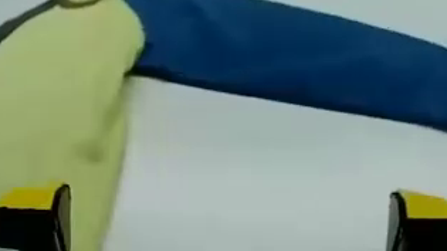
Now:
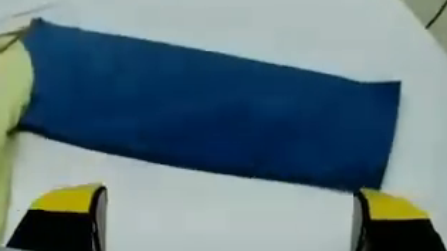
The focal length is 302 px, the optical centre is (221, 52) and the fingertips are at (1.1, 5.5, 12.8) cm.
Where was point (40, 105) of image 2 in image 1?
[155, 51]
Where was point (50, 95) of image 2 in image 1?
[164, 43]
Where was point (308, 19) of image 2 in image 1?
out of view
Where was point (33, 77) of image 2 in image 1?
[141, 26]
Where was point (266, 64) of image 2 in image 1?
[367, 26]
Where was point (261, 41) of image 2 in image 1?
[358, 8]
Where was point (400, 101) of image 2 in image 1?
out of view
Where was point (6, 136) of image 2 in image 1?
[122, 79]
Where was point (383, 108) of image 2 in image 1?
out of view
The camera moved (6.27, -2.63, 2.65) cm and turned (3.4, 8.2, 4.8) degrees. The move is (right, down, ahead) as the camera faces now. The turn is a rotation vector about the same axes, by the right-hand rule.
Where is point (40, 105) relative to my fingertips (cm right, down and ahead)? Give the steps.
Same point in image 1: (155, 51)
Lens distortion: too large to triangulate
Depth by eye ≈ 23.9 cm
Right of the camera ≈ -16.7 cm
Down from the camera ≈ 4.9 cm
From the fingertips = (right, down, depth) - fingertips = (-16.7, 4.9, 23.9) - (1.1, 5.5, 12.8) = (-17.8, -0.6, 11.1) cm
Between the fingers? no
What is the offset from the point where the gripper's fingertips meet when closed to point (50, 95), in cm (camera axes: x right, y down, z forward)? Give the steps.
Same point in image 1: (164, 43)
Lens distortion: too large to triangulate
Depth by eye ≈ 25.2 cm
Right of the camera ≈ -16.3 cm
Down from the camera ≈ 4.1 cm
From the fingertips = (right, down, depth) - fingertips = (-16.3, 4.1, 25.2) - (1.1, 5.5, 12.8) = (-17.4, -1.4, 12.4) cm
Between the fingers? no
